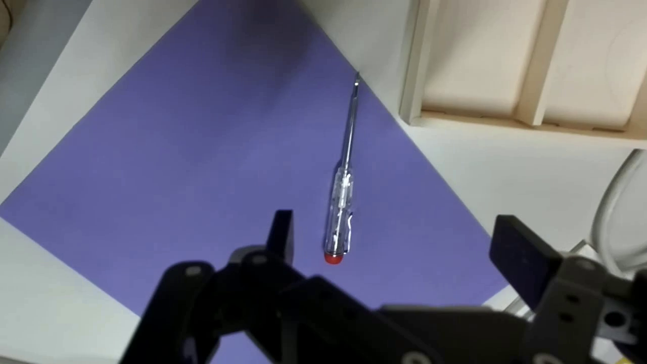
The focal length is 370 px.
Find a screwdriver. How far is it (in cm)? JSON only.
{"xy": [340, 214], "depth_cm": 28.5}
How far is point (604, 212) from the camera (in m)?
0.30
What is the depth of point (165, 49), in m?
0.24
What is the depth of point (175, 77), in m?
0.25
